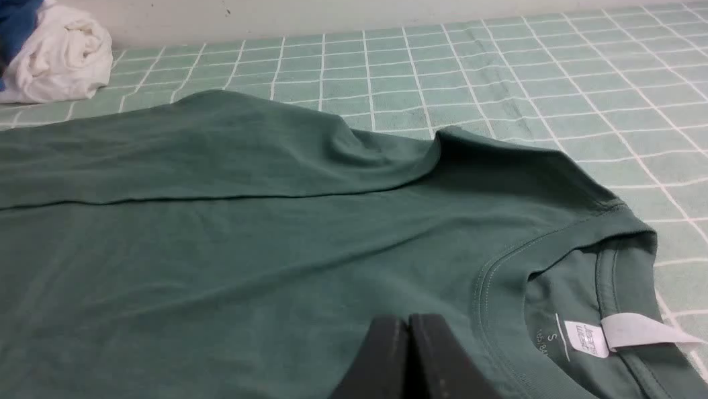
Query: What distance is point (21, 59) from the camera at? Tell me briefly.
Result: 26.1 inches, roughly.
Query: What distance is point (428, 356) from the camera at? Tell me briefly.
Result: 3.8 inches, roughly.
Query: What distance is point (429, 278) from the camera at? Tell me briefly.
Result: 13.9 inches, roughly.
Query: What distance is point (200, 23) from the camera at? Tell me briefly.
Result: 29.4 inches, roughly.
